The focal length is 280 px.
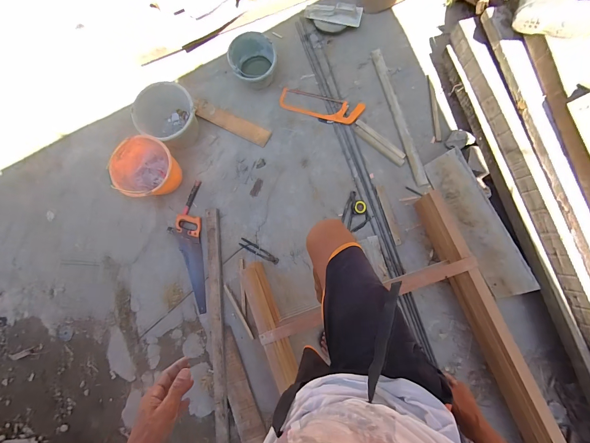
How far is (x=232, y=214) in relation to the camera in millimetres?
1430

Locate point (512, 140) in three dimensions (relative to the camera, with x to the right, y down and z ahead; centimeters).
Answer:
(83.2, -30.7, 107.5)

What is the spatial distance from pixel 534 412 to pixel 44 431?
2108 millimetres

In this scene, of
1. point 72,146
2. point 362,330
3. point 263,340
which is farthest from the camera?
point 72,146

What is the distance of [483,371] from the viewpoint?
1205 mm

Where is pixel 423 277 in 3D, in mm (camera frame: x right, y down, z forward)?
(508, 221, 1116)

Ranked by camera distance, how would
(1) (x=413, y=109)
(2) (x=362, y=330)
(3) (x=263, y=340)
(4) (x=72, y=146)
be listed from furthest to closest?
(4) (x=72, y=146) > (1) (x=413, y=109) > (3) (x=263, y=340) > (2) (x=362, y=330)

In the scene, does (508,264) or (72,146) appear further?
(72,146)

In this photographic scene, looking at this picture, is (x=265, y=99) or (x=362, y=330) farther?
(x=265, y=99)

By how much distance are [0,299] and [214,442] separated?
1.31m

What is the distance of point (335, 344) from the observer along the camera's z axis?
57.7 cm

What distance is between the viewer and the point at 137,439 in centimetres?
39.2

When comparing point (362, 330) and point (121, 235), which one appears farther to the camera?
point (121, 235)

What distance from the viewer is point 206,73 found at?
4.838 ft

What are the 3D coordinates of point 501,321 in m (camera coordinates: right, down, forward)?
(0.739, 0.356, 1.007)

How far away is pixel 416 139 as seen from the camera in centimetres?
134.1

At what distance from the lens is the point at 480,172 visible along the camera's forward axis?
1235 mm

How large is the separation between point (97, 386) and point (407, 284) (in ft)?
5.16

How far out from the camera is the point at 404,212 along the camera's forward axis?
132.5 centimetres

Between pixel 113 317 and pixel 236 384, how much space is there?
731mm

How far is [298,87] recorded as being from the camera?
4.733 feet

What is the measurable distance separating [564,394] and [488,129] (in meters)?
1.10

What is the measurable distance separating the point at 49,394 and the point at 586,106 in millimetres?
2501
